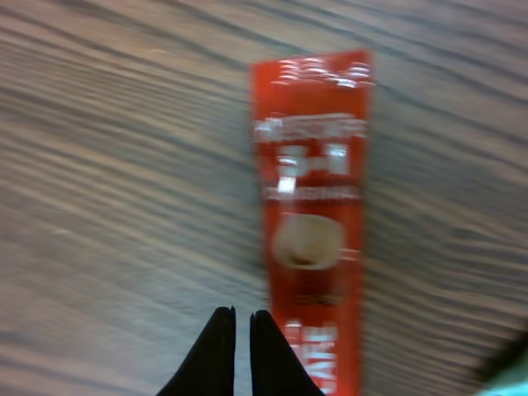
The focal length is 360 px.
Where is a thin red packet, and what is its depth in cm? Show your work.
Position in the image: (310, 88)
Edge pixels: (266, 224), (363, 223)
Size in pixels = sqrt((363 - 266)**2 + (224 - 223)**2) = 97 px
Physical size ~ 3.0 cm
Distance = focal length * physical size / size in pixels = 360 * 3.0 / 97 = 11.1 cm
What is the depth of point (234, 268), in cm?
12.0
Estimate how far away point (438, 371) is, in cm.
11.5
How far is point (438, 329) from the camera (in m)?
0.113
